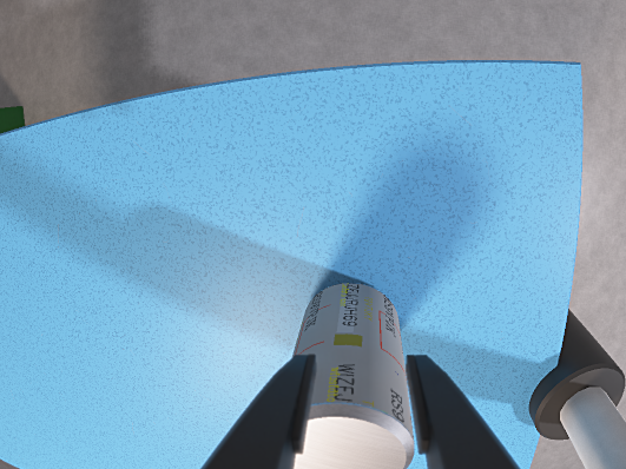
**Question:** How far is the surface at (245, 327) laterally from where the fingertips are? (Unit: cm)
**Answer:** left 8.5

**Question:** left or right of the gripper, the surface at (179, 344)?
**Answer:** left

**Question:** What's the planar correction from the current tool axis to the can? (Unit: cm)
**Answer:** left 0.2 / down 4.7

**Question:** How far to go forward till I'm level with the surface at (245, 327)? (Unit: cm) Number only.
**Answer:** 15.2

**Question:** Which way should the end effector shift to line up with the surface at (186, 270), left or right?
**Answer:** left

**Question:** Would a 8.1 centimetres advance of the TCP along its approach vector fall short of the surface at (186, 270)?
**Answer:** Yes.

